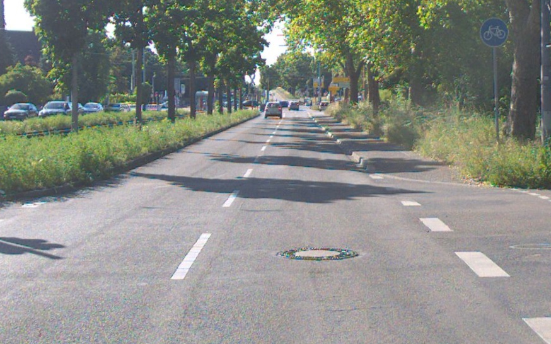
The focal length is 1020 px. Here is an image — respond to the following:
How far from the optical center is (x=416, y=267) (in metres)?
9.03

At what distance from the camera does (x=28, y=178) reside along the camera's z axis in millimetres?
16154

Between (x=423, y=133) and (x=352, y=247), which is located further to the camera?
(x=423, y=133)

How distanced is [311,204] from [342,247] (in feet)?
14.6

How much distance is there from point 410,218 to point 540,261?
11.8ft

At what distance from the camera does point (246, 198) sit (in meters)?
16.0

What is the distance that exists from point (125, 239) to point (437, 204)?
17.4ft

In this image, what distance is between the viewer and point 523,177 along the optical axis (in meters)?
18.1

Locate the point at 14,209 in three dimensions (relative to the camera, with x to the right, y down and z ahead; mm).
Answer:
(-3604, 485, 14324)

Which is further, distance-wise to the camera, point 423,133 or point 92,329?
point 423,133

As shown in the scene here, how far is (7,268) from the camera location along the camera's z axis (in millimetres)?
9289

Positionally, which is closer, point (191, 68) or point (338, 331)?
point (338, 331)

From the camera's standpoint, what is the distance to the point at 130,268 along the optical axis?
30.6ft

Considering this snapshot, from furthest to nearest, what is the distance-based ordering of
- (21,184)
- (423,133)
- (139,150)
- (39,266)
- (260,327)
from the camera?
(423,133)
(139,150)
(21,184)
(39,266)
(260,327)

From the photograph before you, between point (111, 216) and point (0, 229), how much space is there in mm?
1679

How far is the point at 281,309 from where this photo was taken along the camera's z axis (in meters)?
7.33

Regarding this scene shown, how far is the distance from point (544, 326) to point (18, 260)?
16.7 feet

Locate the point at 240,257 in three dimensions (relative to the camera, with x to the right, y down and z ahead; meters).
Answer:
(-0.33, 0.78, 9.88)

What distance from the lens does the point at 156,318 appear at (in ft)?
23.3

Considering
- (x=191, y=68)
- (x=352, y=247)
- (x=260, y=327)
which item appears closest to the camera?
(x=260, y=327)

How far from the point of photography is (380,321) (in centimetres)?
691

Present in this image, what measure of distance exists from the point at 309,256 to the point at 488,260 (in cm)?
168

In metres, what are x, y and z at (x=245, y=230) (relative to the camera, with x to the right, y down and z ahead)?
(-0.35, 0.65, 12.04)
